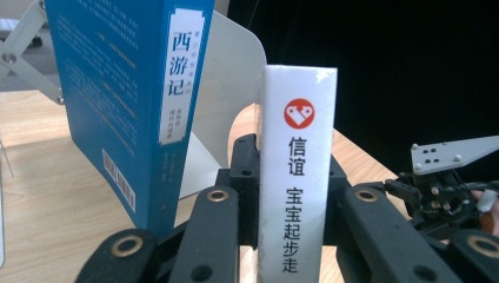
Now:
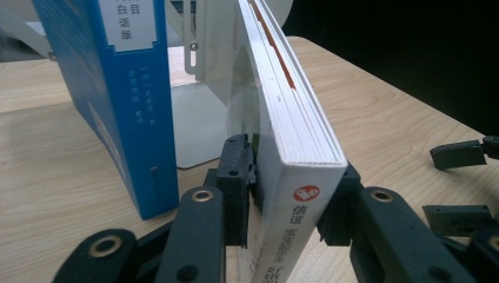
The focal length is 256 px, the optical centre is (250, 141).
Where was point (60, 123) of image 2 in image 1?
[63, 158]
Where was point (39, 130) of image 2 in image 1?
[46, 164]
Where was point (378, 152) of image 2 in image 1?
hidden
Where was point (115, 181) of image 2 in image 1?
[120, 211]
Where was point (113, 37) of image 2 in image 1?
[162, 137]
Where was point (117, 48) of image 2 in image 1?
[162, 142]
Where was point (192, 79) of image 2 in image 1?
hidden
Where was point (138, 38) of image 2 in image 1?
[175, 135]
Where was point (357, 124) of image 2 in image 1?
hidden
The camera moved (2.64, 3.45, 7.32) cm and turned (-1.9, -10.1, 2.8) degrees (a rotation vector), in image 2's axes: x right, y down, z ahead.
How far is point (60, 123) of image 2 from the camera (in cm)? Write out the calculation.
Same point in image 1: (63, 158)
Lens distortion: small
With the camera's turn undone = (63, 158) rotated by (1.9, 10.1, -2.8) degrees = (126, 155)
Disparity in x = 126 - 60 = 66 px
Pixels from centre = 126 - 250 = -124 px
Depth = (focal length * move right - pixels from centre * move ahead) / disparity = (256 * 2.64 - (-124) * 7.32) / 66 = (675.84 - (-907.68)) / 66 = 1583.52 / 66 = 24.0 cm
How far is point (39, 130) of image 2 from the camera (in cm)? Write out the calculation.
Same point in image 1: (46, 164)
Lens distortion: small
With the camera's turn undone = (46, 164) rotated by (1.9, 10.1, -2.8) degrees = (113, 161)
Disparity in x = 113 - 39 = 74 px
Pixels from centre = 113 - 250 = -137 px
Depth = (focal length * move right - pixels from centre * move ahead) / disparity = (256 * 2.64 - (-137) * 7.32) / 74 = (675.84 - (-1002.84)) / 74 = 1678.68 / 74 = 22.7 cm
